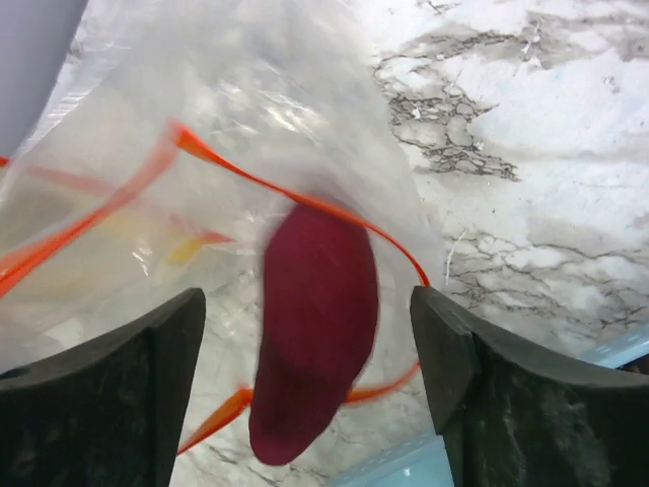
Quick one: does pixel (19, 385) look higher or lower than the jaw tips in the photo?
Lower.
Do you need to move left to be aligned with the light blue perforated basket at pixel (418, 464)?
No.
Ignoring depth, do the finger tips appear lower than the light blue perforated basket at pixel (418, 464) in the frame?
No.
